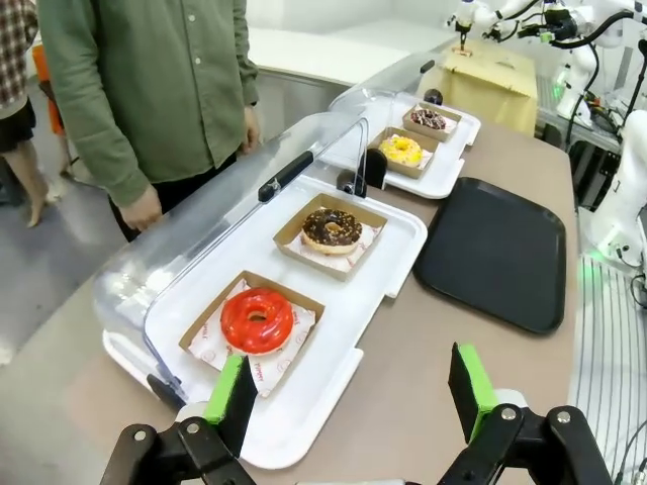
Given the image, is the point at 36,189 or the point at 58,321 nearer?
the point at 58,321

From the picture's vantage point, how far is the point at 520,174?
795 mm

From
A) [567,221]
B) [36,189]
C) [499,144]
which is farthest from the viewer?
[36,189]

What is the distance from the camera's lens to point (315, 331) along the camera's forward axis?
0.47 meters

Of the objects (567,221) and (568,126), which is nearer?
(567,221)

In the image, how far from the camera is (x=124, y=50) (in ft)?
1.64

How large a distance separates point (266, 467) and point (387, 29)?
7.387ft

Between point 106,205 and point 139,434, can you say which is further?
point 106,205

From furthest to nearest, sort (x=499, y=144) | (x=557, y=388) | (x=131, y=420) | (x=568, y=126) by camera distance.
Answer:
1. (x=568, y=126)
2. (x=499, y=144)
3. (x=557, y=388)
4. (x=131, y=420)

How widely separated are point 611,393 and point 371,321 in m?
0.53

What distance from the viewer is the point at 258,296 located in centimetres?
45.7

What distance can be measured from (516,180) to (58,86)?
0.95m

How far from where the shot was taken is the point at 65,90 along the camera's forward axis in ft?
1.47

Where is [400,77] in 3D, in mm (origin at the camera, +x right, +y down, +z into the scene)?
(162, -356, 698)

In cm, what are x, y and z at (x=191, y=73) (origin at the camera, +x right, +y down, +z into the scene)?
(-24.8, -32.9, 60.5)

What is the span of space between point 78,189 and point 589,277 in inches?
110.30

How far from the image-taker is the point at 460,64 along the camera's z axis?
61.00 inches

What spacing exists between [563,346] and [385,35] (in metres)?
1.85

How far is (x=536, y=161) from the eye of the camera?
2.793ft

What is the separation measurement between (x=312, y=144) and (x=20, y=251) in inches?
90.33

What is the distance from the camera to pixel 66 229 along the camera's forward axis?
6.165ft

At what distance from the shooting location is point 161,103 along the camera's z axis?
0.59m

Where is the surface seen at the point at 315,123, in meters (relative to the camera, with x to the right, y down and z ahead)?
(-0.011, -0.179, 0.508)
